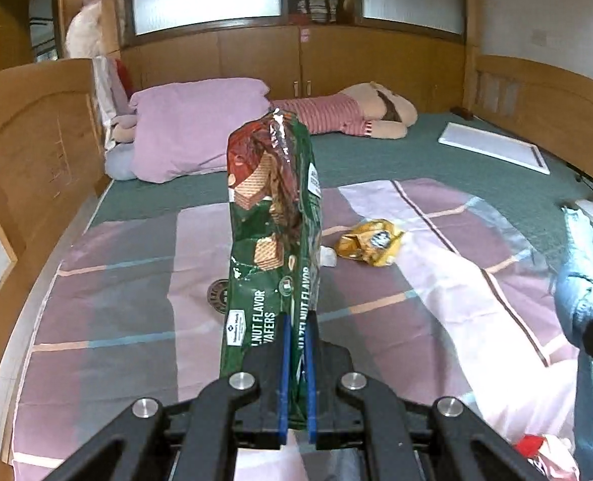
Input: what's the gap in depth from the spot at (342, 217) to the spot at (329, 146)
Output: 39.4 centimeters
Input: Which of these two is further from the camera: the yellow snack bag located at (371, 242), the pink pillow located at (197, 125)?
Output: the pink pillow
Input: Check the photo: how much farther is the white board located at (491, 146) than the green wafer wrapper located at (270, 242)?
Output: 96.8 centimeters
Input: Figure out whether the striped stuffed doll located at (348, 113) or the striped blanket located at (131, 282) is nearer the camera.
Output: the striped blanket
